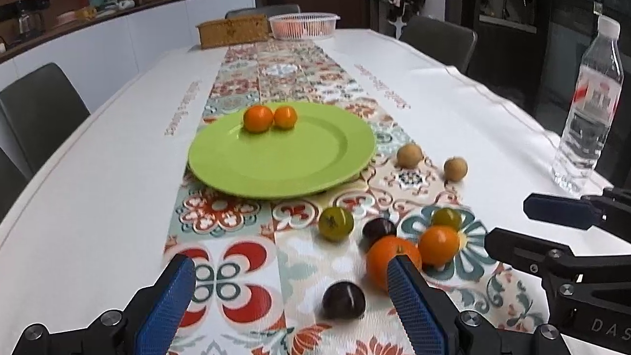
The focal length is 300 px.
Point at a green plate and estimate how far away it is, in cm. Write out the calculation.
Location: (289, 165)
Edge pixels: (187, 156), (376, 144)
Apparent size = √((376 − 187)² + (156 − 144)²) = 189 px
Actual size ≈ 21.4 cm
Distance = focal length × actual size ÷ apparent size = 300 × 21.4 ÷ 189 = 34.0 cm
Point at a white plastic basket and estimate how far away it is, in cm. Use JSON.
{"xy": [304, 24], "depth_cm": 95.1}
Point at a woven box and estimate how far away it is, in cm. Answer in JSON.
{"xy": [233, 30], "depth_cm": 97.3}
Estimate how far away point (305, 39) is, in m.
0.99
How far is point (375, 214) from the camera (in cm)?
26.4
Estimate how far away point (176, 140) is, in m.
0.41
